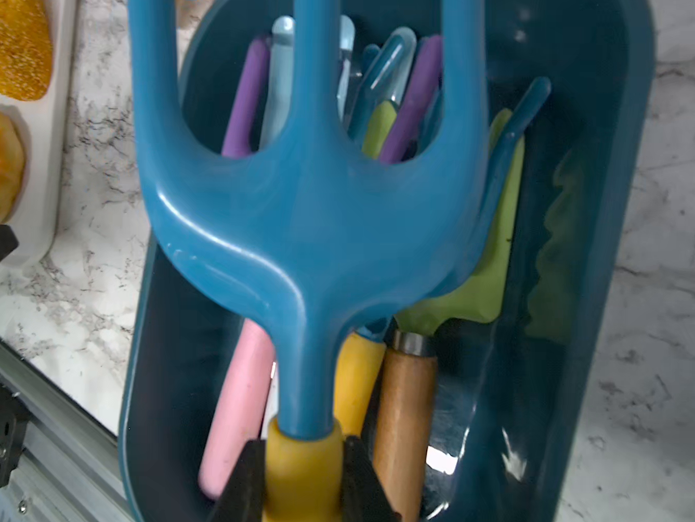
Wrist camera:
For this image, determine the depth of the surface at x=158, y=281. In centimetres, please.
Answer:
approximately 15.3 centimetres
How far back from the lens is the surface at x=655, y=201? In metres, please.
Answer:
approximately 0.160 metres
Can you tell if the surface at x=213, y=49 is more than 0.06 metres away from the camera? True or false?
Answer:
true
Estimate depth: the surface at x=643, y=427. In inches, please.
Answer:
approximately 6.2 inches
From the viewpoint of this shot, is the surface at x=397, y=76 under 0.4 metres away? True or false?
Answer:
true
